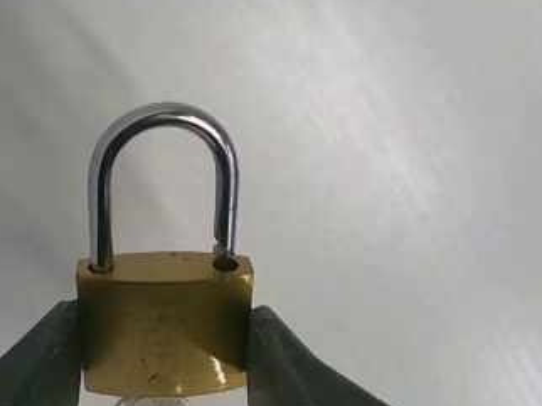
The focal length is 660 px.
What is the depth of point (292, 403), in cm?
8.7
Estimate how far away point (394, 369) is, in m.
0.23
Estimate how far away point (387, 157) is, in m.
0.20
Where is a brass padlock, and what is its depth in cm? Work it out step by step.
Location: (162, 315)
Opposite edges: (91, 250), (233, 250)
Span in the image = 233 - 91 = 142 px
Physical span ≈ 3.0 cm
Distance = focal length · physical span / span in the image = 660 · 3.0 / 142 = 13.9 cm
